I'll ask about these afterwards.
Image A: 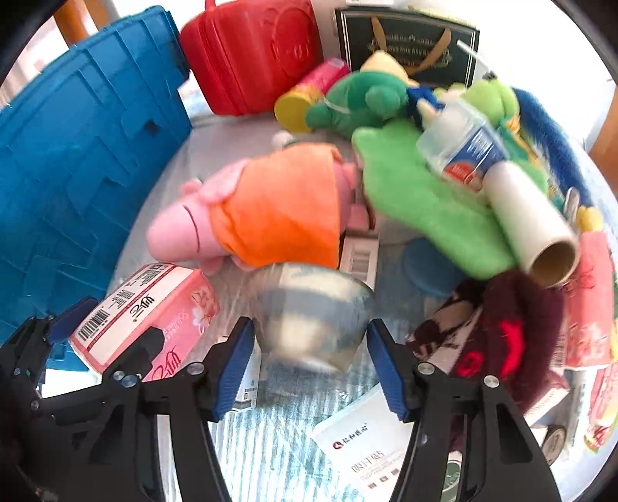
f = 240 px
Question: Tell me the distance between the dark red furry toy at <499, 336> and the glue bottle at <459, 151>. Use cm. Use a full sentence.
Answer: The 3D distance between the dark red furry toy at <499, 336> and the glue bottle at <459, 151> comes to 11.4 cm.

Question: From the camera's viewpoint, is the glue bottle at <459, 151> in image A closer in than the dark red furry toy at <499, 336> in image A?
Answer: no

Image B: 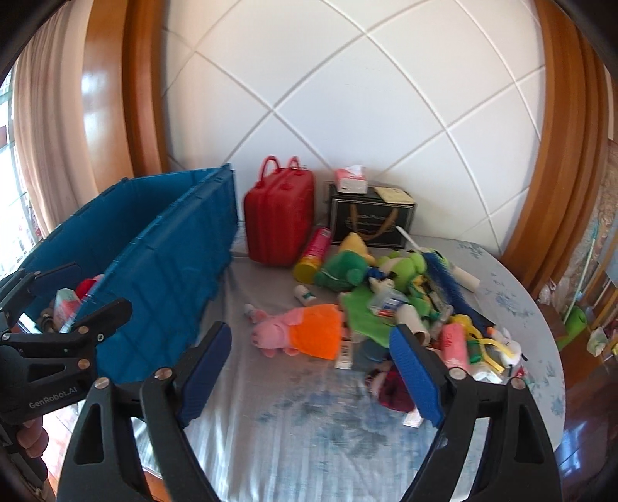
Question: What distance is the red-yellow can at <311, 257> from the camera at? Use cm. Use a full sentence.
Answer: The distance from the camera to the red-yellow can at <311, 257> is 63.7 cm.

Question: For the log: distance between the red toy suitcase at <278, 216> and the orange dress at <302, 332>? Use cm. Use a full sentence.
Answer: The distance from the red toy suitcase at <278, 216> to the orange dress at <302, 332> is 28.6 cm.

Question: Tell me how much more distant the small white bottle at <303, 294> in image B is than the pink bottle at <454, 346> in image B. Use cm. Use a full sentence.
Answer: The depth gap between the pink bottle at <454, 346> in image B and the farther small white bottle at <303, 294> in image B is 19.9 cm.

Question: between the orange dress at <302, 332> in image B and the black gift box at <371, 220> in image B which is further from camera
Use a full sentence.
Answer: Of the two, the orange dress at <302, 332> in image B and the black gift box at <371, 220> in image B, the farther is the black gift box.

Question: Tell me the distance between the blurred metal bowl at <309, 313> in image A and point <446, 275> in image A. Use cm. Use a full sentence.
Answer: The Euclidean distance from the blurred metal bowl at <309, 313> in image A to point <446, 275> in image A measures 15.1 cm.

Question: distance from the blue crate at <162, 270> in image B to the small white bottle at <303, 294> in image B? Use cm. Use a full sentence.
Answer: In the real scene, the blue crate at <162, 270> in image B and the small white bottle at <303, 294> in image B are separated by 34.7 cm, point to point.

